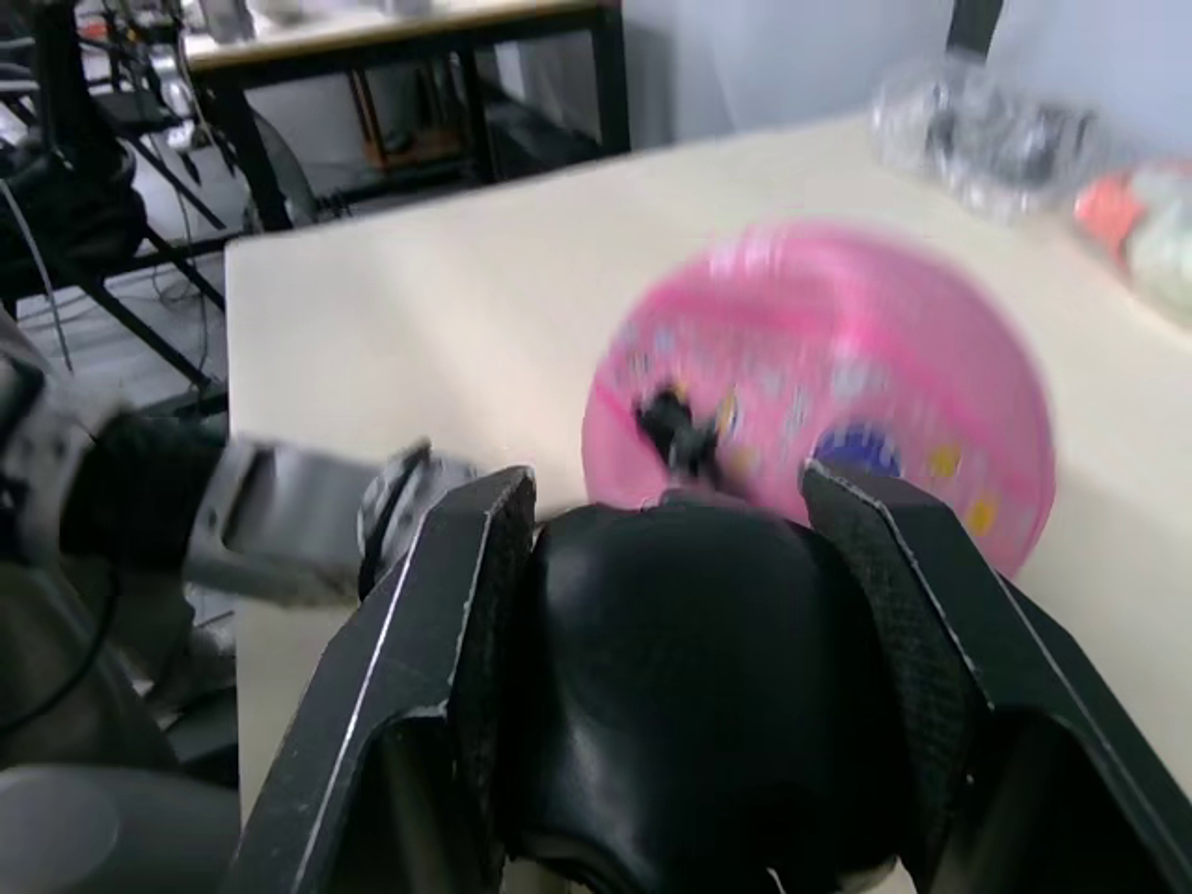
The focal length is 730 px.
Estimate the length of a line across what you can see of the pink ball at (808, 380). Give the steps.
Actual size ≈ 16.0 cm
Edge pixels: (612, 346), (1047, 422)
Size in the image = √((1047 − 612)² + (422 − 346)²) = 442 px
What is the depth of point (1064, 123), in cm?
60.3
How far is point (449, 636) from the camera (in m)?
0.062
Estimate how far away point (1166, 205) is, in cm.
50.5
